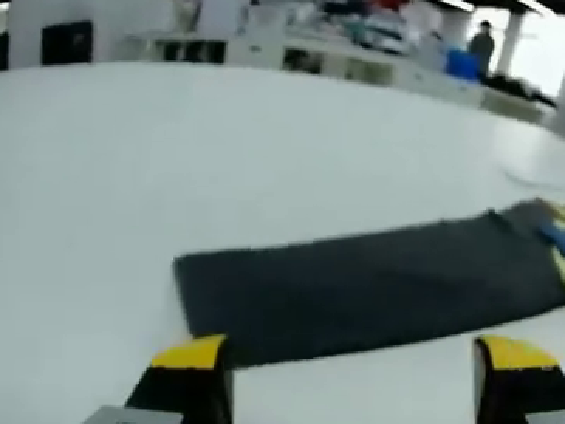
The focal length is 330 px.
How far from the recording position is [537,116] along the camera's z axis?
215.1 centimetres

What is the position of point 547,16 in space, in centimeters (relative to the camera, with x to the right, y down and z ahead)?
(408.9, -325.1, 330.8)

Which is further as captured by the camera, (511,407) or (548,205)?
(548,205)

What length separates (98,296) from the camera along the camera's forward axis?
184 millimetres

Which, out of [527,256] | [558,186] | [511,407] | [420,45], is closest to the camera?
[511,407]

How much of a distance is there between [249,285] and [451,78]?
2.503 m

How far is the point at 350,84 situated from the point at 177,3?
169.5 cm

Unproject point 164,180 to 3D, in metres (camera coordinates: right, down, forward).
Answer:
(-0.118, -0.030, 0.313)

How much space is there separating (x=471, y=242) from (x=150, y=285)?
27.3cm

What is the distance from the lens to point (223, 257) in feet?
0.751

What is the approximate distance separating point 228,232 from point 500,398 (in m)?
0.219

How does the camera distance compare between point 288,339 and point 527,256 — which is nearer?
point 288,339

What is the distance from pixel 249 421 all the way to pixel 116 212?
20.2 cm

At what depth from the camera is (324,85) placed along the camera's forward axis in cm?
80.7

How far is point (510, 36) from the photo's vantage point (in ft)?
13.836

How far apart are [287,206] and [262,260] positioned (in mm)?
78

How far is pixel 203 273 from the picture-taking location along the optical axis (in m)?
0.212

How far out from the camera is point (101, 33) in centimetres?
179.9

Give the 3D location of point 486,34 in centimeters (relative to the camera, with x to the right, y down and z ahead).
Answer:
(288.5, -266.2, 364.7)

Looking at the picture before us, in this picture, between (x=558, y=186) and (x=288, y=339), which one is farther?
(x=558, y=186)

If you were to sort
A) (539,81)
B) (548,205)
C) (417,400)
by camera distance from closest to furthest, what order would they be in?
(417,400) < (548,205) < (539,81)

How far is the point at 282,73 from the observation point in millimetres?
893

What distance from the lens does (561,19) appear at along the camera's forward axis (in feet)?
9.882
